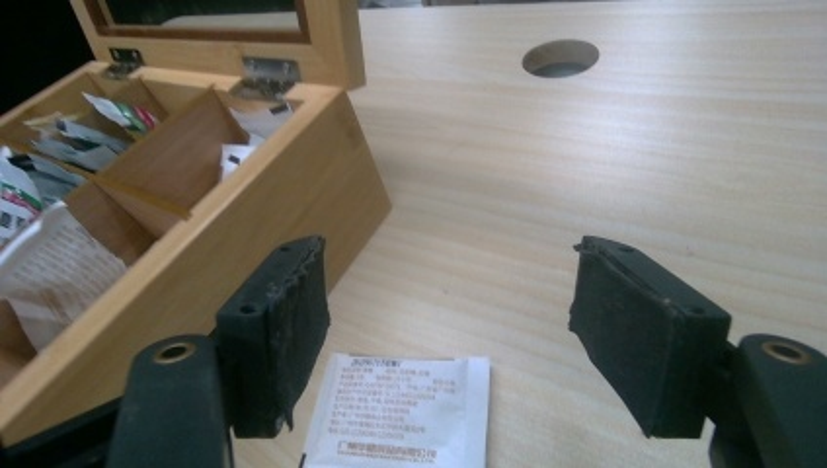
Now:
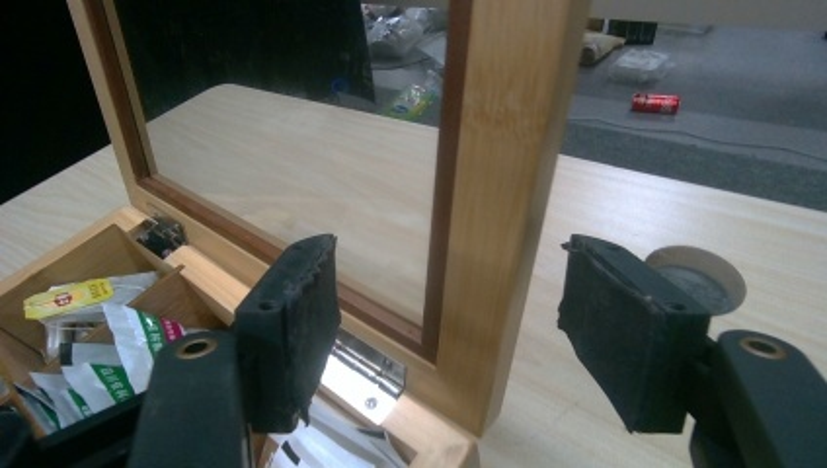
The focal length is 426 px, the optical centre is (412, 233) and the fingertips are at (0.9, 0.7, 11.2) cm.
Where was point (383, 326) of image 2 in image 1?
[277, 36]
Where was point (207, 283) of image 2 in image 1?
[163, 77]
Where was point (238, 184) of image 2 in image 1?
out of view
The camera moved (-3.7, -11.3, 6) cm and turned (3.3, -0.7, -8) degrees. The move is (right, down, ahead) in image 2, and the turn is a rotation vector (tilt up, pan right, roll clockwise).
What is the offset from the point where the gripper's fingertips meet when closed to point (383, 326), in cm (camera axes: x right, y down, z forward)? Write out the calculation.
In image 1: (277, 36)
Lens distortion: small
Without the rotation = (277, 36) rotated by (-3.3, 0.7, 8) degrees = (312, 50)
Disparity in y = 50 - 326 = -276 px
Pixels from centre = 50 - 233 = -183 px
Depth = (focal length * move down - pixels from centre * move ahead) / disparity = (426 * (-11.3) - (-183) * 6) / (-276) = (-4813.8 - (-1098)) / (-276) = -3715.8 / (-276) = 13.5 cm
Right of the camera = (x - centre x) * depth / focal length = (383 - 412) * 13.5 / 426 = -0.9 cm
Down from the camera = (y - centre y) * depth / focal length = (326 - 233) * 13.5 / 426 = 2.9 cm
Offset = (right, down, depth) - fingertips = (-0.9, 2.9, 13.5) - (0.9, 0.7, 11.2) = (-1.8, 2.2, 2.3) cm
Between the fingers? no
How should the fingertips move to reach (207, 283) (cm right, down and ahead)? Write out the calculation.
In image 1: (163, 77)
Lens distortion: small
Without the rotation = (163, 77) rotated by (-3.3, 0.7, 8) degrees = (197, 74)
Disparity in y = 74 - 283 = -209 px
Pixels from centre = 74 - 233 = -159 px
Depth = (focal length * move down - pixels from centre * move ahead) / disparity = (426 * (-11.3) - (-159) * 6) / (-209) = (-4813.8 - (-954)) / (-209) = -3859.8 / (-209) = 18.5 cm
Right of the camera = (x - centre x) * depth / focal length = (207 - 412) * 18.5 / 426 = -8.9 cm
Down from the camera = (y - centre y) * depth / focal length = (283 - 233) * 18.5 / 426 = 2.2 cm
Offset = (right, down, depth) - fingertips = (-8.9, 2.2, 18.5) - (0.9, 0.7, 11.2) = (-9.8, 1.5, 7.3) cm
Between the fingers? no
